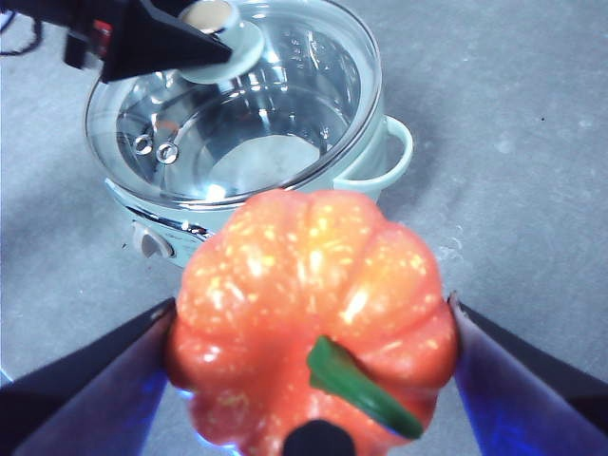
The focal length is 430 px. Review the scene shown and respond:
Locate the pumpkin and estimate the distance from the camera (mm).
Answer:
[310, 318], 93 mm

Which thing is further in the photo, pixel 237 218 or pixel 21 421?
pixel 237 218

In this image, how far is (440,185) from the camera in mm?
437

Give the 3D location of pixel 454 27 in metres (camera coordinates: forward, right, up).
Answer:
(0.560, 0.186, 0.260)

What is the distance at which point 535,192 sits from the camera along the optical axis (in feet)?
1.373

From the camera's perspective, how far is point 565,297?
36.3 centimetres

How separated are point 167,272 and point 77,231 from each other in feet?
0.410

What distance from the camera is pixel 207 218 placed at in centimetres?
30.0

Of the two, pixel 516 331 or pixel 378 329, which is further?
pixel 516 331

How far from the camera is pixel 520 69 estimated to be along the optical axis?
0.504m

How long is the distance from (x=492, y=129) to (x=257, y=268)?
17.33 inches

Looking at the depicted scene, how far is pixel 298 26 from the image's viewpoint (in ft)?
1.281

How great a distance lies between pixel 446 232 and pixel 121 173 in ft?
0.950

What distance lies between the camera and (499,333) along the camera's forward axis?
0.093m

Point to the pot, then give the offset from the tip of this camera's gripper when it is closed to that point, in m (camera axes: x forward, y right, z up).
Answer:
(214, 211), offset (0.160, -0.067, 0.036)

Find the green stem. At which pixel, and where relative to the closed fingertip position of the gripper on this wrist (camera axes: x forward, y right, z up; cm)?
(361, 386), offset (-5.1, 1.0, -0.5)

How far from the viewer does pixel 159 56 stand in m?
0.298

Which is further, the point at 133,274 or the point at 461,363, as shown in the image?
the point at 133,274

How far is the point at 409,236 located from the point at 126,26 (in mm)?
262

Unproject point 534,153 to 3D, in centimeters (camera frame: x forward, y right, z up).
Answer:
(44.2, 22.8, 7.5)
